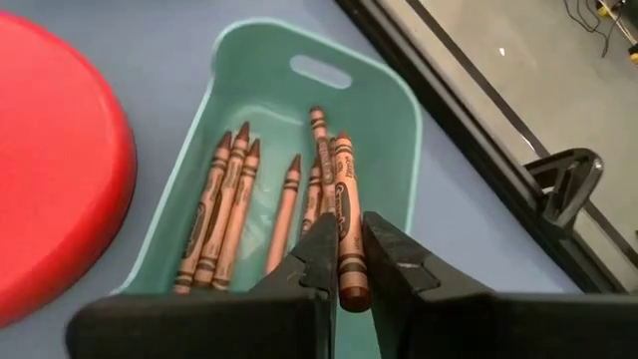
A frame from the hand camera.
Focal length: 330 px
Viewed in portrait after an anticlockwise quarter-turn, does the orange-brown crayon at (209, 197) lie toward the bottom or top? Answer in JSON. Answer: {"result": "bottom"}
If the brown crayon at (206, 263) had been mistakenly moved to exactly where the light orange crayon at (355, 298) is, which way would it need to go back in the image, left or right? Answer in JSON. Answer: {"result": "left"}
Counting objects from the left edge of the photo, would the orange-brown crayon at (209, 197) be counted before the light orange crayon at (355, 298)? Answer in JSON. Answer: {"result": "yes"}
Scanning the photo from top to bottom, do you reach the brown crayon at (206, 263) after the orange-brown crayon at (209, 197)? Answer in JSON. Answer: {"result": "yes"}
